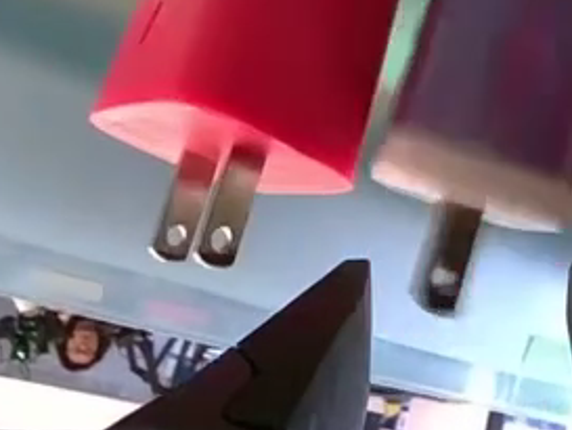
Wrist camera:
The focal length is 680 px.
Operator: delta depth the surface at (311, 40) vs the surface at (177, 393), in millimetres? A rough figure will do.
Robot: 27 millimeters.
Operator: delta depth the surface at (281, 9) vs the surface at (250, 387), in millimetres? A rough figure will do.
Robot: 26 millimeters.
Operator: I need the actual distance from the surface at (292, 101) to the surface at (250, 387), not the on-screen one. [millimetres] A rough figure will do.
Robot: Estimated: 42 millimeters.
